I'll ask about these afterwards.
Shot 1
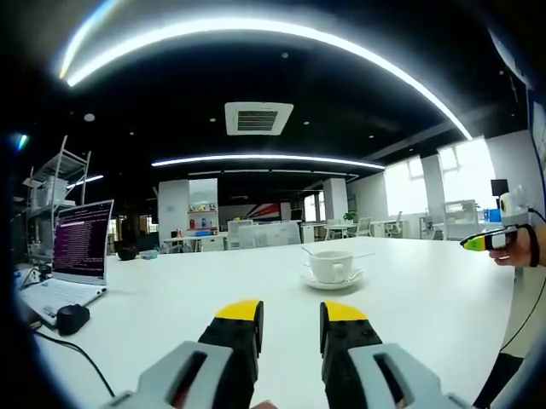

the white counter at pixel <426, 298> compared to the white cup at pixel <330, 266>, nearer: The white counter.
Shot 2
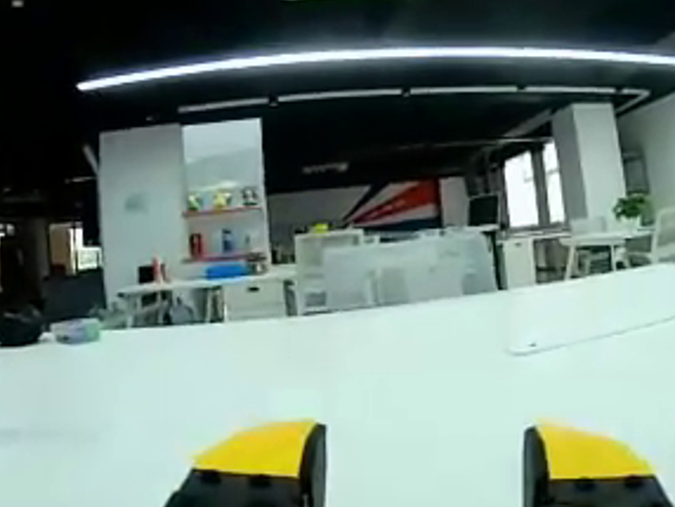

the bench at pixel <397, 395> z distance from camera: 1.6 feet.
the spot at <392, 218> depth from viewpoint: 18.0 feet.
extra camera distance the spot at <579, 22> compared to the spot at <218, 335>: 8.1 feet.
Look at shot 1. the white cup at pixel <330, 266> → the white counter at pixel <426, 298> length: 0.7 feet.
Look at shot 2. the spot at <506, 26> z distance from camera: 11.9 feet.
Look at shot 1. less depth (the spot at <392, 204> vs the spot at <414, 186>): The spot at <414, 186>.
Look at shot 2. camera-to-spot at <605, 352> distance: 1.7 feet.
